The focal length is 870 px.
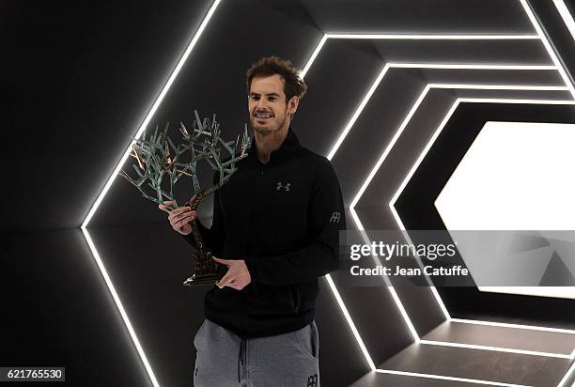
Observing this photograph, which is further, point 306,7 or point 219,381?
point 306,7

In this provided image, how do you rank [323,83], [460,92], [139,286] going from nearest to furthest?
[139,286] → [323,83] → [460,92]

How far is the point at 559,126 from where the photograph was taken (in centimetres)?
803

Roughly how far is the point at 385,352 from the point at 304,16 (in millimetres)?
2827

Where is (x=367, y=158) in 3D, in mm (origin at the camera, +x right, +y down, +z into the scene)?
(592, -260, 6422)

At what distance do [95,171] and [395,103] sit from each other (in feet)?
10.9

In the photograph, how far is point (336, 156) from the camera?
5680mm

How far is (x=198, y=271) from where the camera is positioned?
248 centimetres

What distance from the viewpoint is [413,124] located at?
715cm

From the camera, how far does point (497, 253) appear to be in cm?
847

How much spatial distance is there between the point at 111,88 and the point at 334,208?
1.17 metres

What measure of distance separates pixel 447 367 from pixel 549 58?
2153mm

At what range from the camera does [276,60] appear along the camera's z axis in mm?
2539

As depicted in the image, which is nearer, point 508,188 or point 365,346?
point 365,346

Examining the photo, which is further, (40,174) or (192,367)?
(192,367)

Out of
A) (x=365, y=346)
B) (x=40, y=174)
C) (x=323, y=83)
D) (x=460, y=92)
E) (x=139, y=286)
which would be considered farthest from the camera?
(x=460, y=92)

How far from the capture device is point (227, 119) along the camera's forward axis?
13.6 ft

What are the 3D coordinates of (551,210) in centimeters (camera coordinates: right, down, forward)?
(250, 16, 823)

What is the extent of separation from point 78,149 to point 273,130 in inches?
41.6

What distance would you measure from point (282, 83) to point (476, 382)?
348 cm

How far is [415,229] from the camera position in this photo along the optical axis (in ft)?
27.3

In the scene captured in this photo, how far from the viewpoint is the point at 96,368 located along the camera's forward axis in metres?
3.46

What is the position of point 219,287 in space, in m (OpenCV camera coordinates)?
(-0.20, 0.28, 2.54)
